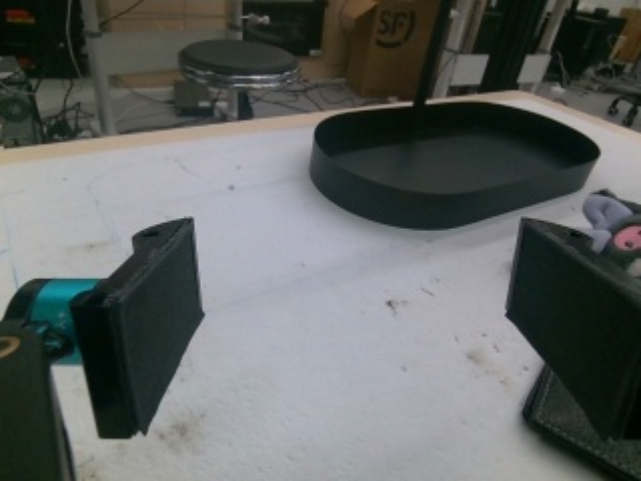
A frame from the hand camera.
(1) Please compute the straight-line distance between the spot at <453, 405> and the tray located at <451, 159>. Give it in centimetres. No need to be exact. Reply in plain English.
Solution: Measured point to point, the spot at <453, 405> and the tray located at <451, 159> are 28 centimetres apart.
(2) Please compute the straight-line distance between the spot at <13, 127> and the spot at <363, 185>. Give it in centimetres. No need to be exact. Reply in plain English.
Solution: Measured point to point, the spot at <13, 127> and the spot at <363, 185> are 147 centimetres apart.
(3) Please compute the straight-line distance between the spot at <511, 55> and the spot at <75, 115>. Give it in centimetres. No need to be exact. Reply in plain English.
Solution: Measured point to point, the spot at <511, 55> and the spot at <75, 115> are 170 centimetres apart.
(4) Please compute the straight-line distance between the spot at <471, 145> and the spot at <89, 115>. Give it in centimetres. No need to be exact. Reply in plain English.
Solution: Measured point to point, the spot at <471, 145> and the spot at <89, 115> are 179 centimetres apart.
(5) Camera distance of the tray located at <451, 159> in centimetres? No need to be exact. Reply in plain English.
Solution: The tray located at <451, 159> lies at roughly 42 centimetres from the camera.
